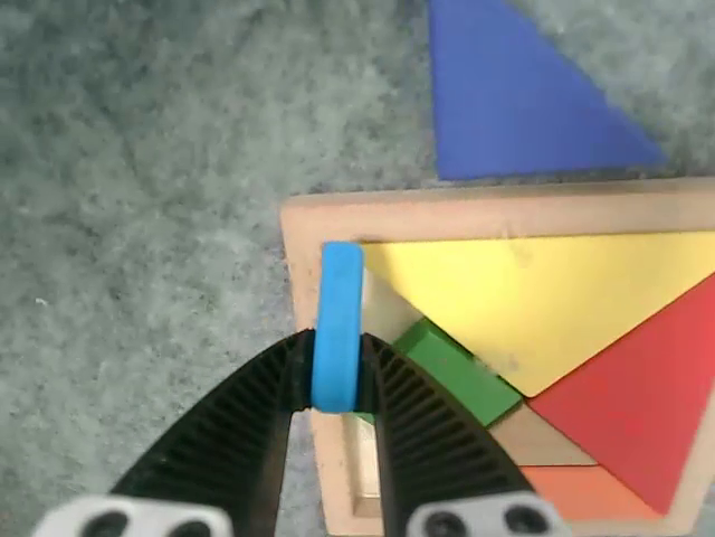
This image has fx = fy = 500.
> Tell me the distance between the spot at column 186, row 49 and the dark blue triangle located at column 514, row 95.
7 centimetres.
> What distance is the dark blue triangle located at column 514, row 95 from the camera at?
10 centimetres.
> I'd like the distance from the camera to the spot at column 211, row 404.
10 centimetres.
> Is the yellow triangle located at column 535, row 302 less than 7 centimetres from the camera? Answer yes or no.
No.
